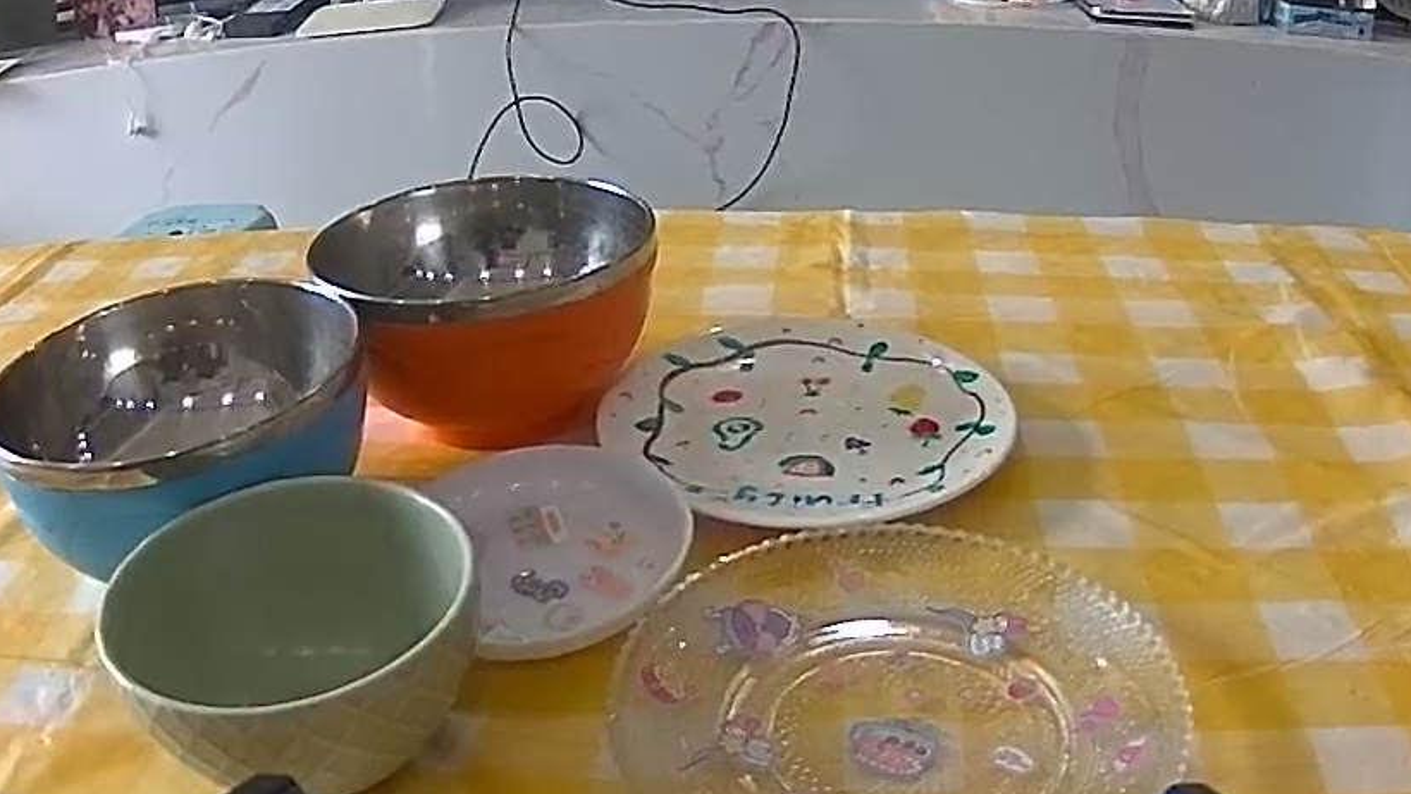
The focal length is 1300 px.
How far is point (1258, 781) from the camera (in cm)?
32.2
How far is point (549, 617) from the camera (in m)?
0.38
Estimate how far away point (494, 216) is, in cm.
50.9
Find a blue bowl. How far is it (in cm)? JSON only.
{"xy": [174, 400], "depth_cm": 41.9}
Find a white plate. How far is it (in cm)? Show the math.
Position in the image: (776, 422)
Endpoints: (597, 424), (1016, 424)
Size in the image = 1016 - 597 = 419 px
Real size ≈ 15.2 cm
Distance from the camera = focal length · real size / size in the image = 1300 · 15.2 / 419 = 47.2 cm
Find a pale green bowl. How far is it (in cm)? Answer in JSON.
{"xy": [300, 626], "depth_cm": 35.2}
